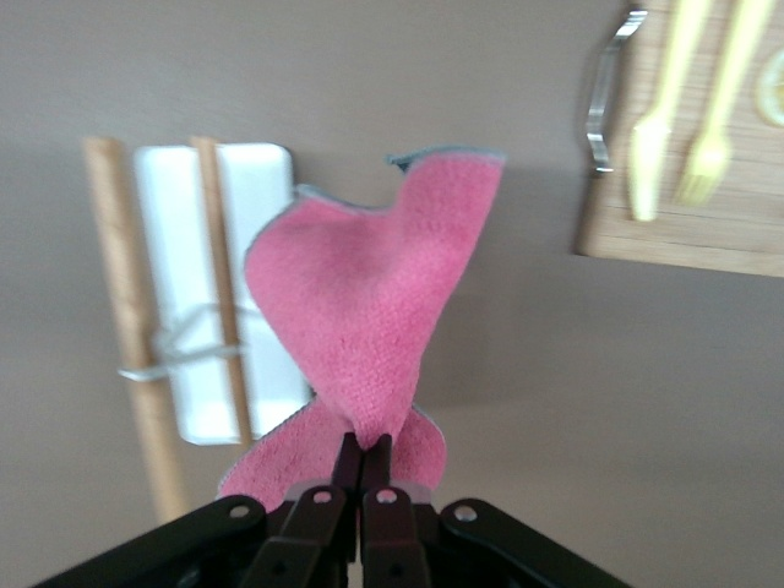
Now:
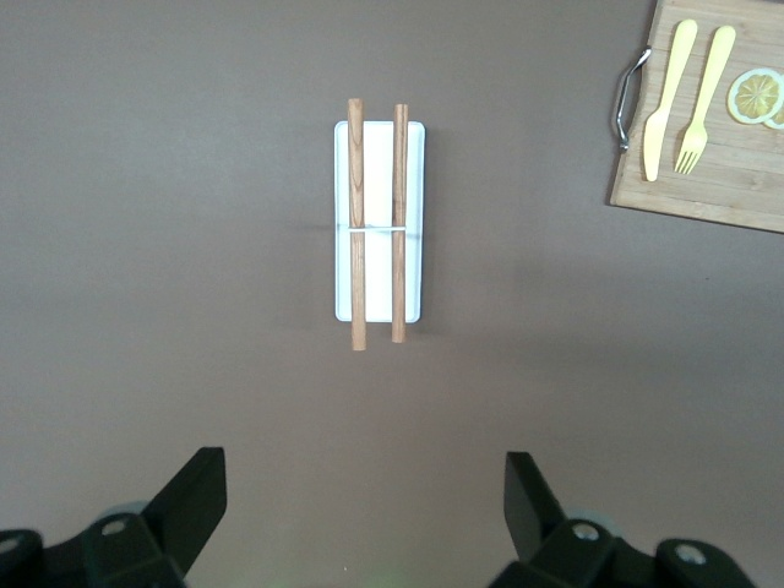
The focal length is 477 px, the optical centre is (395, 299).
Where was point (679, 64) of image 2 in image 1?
[686, 34]
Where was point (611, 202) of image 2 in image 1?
[582, 252]
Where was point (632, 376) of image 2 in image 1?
[616, 483]
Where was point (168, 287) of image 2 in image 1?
out of view
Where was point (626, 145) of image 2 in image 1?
[603, 166]
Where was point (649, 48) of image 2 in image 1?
[639, 9]
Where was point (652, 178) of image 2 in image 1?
[644, 216]
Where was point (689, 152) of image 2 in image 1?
[697, 176]
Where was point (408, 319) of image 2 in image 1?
hidden
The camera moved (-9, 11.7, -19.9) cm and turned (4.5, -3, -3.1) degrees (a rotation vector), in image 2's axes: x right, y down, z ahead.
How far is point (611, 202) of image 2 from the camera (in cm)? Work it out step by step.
Match in image 1: (582, 252)
Lens distortion: small
With the camera's turn undone = (582, 252) rotated by (-4.5, 3, 3.1) degrees = (612, 300)
Parallax in y = 300 − 202 = 98 px
Pixels from centre = 300 − 299 = 1 px
Depth = (focal length × move down − pixels from centre × move ahead) ÷ parallax = (477 × 11.7 − 1 × (-19.9)) ÷ 98 = (5580.9 − (-19.9)) ÷ 98 = 5600.8 ÷ 98 = 57.2 cm
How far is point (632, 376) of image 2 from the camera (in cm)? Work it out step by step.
Match in image 1: (616, 483)
Lens distortion: small
With the camera's turn undone = (616, 483) rotated by (-4.5, 3, 3.1) degrees = (644, 546)
Parallax in y = 546 − 376 = 170 px
Pixels from centre = 546 − 299 = 247 px
Depth = (focal length × move down − pixels from centre × move ahead) ÷ parallax = (477 × 11.7 − 247 × (-19.9)) ÷ 170 = (5580.9 − (-4915.3)) ÷ 170 = 10496.2 ÷ 170 = 61.7 cm
